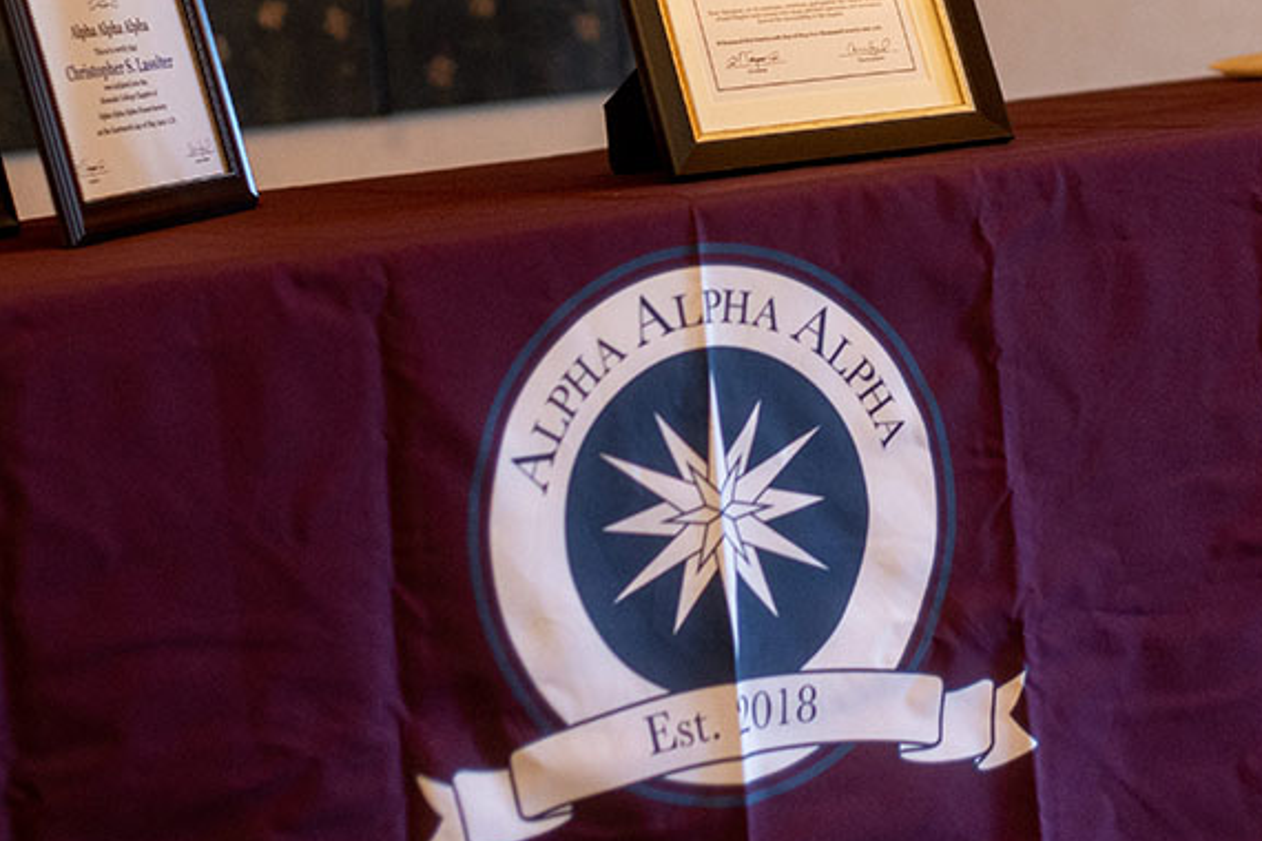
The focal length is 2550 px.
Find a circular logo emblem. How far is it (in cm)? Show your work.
Position in the image: (709, 505)
Edge pixels: (647, 788), (789, 262)
Span in the image = √((789 − 647)² + (788 − 262)²) = 545 px
Real span ≈ 48.9 cm
Distance from the camera = focal length × real span / span in the image = 2550 × 48.9 / 545 = 228.8 cm
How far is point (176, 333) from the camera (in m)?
2.123
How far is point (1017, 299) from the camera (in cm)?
240.7
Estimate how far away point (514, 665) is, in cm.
222.6
